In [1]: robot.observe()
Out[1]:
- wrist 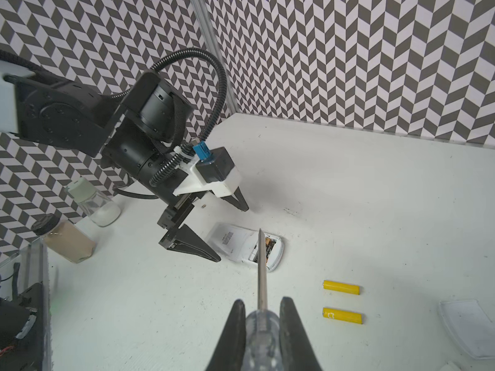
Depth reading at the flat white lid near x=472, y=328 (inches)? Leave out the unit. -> 7.5
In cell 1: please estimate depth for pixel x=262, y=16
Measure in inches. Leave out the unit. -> 22.0
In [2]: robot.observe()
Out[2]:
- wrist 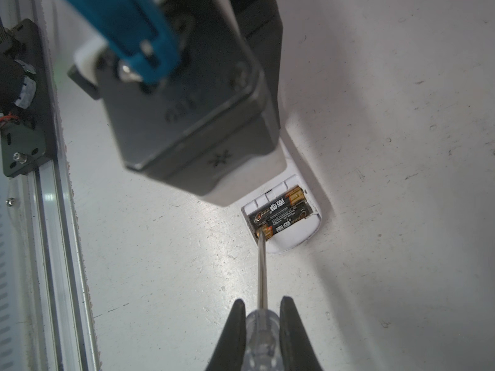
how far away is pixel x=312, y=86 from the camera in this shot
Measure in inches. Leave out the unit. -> 7.1
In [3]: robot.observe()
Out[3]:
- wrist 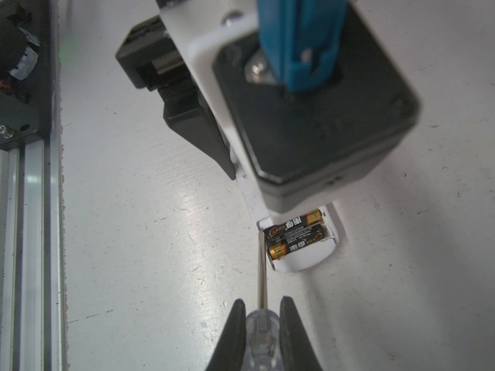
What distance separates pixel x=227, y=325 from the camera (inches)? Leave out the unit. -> 2.8
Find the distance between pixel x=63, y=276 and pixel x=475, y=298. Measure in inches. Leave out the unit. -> 12.8
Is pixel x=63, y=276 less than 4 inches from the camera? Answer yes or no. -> no
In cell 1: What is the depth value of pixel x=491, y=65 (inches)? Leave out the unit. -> 12.3
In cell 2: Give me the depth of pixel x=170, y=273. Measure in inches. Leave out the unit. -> 7.3
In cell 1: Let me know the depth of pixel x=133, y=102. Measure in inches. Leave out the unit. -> 9.9
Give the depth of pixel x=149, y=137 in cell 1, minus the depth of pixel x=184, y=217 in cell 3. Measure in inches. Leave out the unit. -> 3.7
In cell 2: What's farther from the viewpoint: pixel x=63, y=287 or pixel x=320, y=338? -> pixel x=63, y=287
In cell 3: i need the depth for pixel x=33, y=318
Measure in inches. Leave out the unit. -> 7.2
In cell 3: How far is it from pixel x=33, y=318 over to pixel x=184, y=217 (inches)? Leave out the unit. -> 6.2
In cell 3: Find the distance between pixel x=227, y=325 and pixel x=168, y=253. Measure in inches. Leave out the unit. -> 4.8
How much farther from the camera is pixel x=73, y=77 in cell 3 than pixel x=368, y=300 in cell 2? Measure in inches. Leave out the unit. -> 4.7
